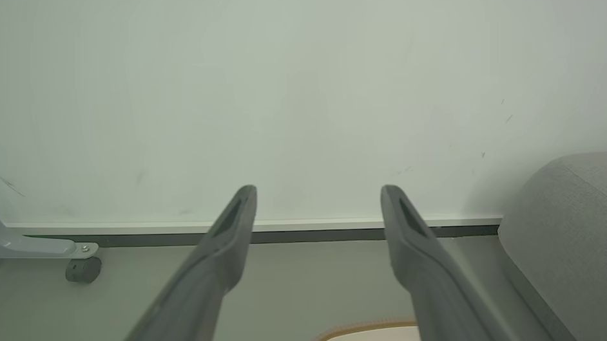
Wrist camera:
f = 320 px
From where this photo was taken, how far away is pixel x=271, y=168? Answer in metres. Roughly is fine. Tell me briefly.
Answer: Maybe 0.66 m.
Does pixel x=145, y=46 or pixel x=44, y=255 sit farther from the camera? Answer in a sentence.
Answer: The more distant is pixel x=44, y=255.
Okay, pixel x=248, y=161 versus pixel x=142, y=7: which one's closer to the camera? Answer in a sentence.
Answer: Pixel x=142, y=7 is nearer.
Can you measure pixel x=145, y=46 to pixel x=142, y=7? Answer in metres. Roughly is fine. Tell me briefly.
Answer: Somewhere around 0.06 m.
What distance is pixel x=84, y=31 from the camera at? Answer in metres. Roughly is fine. Answer in a sentence.
Answer: Pixel x=84, y=31 sits about 0.51 m away.
Find the depth of pixel x=147, y=89. Answer in metres. Roughly is fine. Tell me briefly.
Answer: 0.56 m, roughly.
For the log: distance between pixel x=248, y=161 and pixel x=271, y=168? Answer in metres. Roughly is fine. Answer in a sentence.
Answer: The distance is about 0.05 m.
